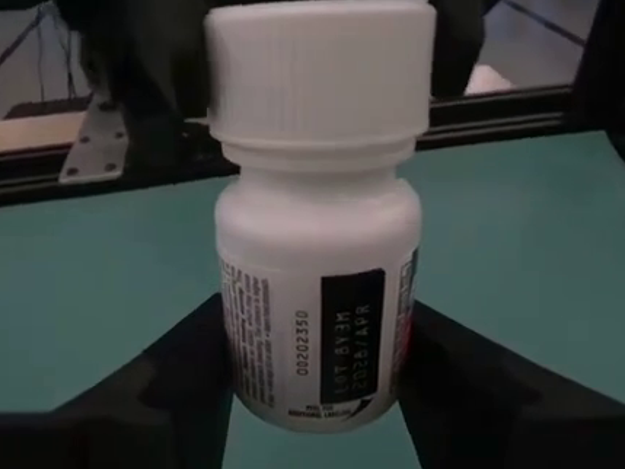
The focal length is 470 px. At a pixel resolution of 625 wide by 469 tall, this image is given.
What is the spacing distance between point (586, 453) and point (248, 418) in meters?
0.198

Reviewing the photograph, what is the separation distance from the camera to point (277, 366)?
0.078 meters

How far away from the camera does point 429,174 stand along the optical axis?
0.374 metres

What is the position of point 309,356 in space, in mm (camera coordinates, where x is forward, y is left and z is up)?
(76, 1, -19)

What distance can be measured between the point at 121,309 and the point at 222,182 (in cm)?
13.2

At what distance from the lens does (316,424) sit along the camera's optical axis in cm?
8.2

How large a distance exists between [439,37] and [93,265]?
0.944 feet

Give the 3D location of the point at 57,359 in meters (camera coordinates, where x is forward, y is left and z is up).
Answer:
(0.250, 0.143, -0.070)

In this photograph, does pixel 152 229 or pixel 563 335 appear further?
pixel 152 229

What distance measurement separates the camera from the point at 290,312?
0.073 meters

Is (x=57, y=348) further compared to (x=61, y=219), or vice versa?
(x=61, y=219)

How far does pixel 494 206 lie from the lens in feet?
1.133

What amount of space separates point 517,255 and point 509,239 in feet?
0.050

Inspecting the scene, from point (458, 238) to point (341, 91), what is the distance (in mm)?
275

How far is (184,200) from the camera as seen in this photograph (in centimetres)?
35.3

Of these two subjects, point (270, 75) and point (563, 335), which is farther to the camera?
point (563, 335)

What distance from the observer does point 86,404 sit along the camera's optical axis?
0.057 meters

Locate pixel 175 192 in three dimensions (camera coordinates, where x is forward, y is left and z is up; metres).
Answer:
(0.359, 0.107, 0.032)

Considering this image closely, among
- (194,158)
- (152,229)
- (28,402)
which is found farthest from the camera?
(194,158)

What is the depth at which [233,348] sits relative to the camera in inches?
3.30

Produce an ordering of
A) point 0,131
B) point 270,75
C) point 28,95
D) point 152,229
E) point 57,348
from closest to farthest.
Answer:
point 270,75 < point 57,348 < point 152,229 < point 0,131 < point 28,95

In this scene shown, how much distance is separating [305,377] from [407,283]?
0.075 ft

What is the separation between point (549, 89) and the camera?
447 millimetres
